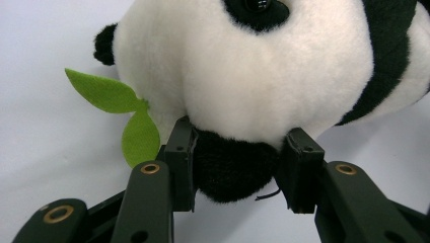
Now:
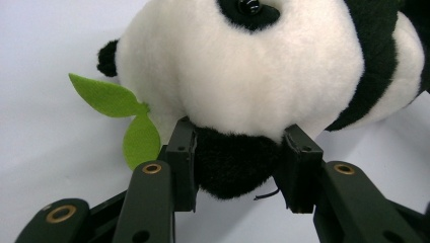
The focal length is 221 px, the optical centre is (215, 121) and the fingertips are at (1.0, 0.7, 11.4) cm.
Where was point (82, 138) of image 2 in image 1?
[80, 133]
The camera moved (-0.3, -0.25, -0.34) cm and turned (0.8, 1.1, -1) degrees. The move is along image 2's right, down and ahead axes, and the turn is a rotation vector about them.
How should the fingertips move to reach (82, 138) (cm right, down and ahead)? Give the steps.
Same point in image 1: (80, 133)
Lens distortion: small
Without the rotation = (80, 133) rotated by (-0.8, -1.1, 1) degrees = (74, 134)
Shift in x = 74 - 82 = -8 px, too small to triangulate
Depth ≈ 13.8 cm
Right of the camera = (x - centre x) · depth / focal length = (82 - 215) · 13.8 / 221 = -8.3 cm
Down from the camera = (y - centre y) · depth / focal length = (138 - 121) · 13.8 / 221 = 1.1 cm
Offset = (right, down, depth) - fingertips = (-8.3, 1.1, 13.8) - (1.0, 0.7, 11.4) = (-9.3, 0.4, 2.4) cm
If I closed now, would that point be between the fingertips? no
